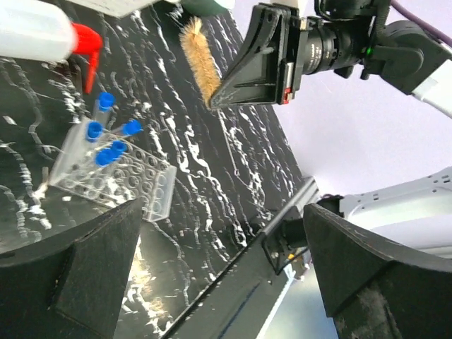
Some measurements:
Operator: Planning a pinch grasp on the brush: how wide is it? Reply in plain English.
Robot: Looks like 3 cm.
Operator: What length does the brush have? Reply in plain English.
Robot: That's around 7 cm.
Operator: Out of the tube rack and the brush, which is closer in? Reply in plain English.
Robot: The brush is closest.
Operator: distance from the translucent red-capped bottle at (35,30) to the brush at (201,59)? Reply in plain English.
Robot: They're about 17 cm apart.
